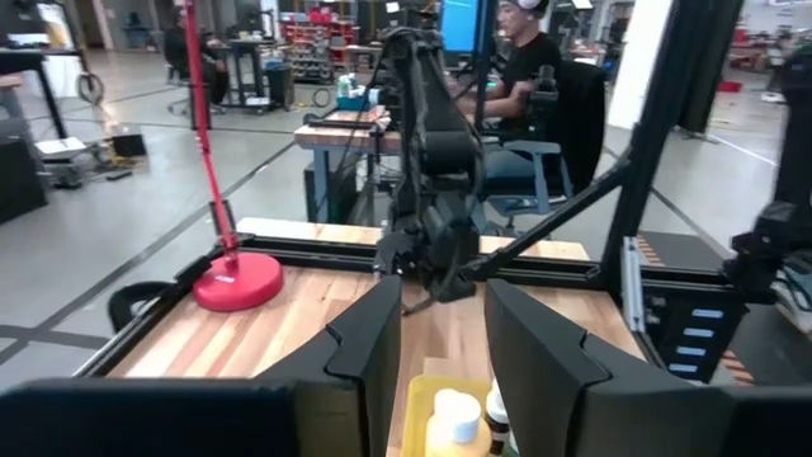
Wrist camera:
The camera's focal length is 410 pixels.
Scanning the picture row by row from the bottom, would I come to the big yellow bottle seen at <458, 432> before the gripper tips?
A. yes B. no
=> A
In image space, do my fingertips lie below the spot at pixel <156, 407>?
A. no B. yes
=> A
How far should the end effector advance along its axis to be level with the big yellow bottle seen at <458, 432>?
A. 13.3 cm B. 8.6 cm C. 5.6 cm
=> A
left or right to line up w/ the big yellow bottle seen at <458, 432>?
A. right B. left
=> A
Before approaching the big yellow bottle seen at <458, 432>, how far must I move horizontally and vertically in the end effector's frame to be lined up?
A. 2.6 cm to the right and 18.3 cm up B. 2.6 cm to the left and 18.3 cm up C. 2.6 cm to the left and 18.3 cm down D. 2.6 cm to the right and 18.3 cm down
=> D
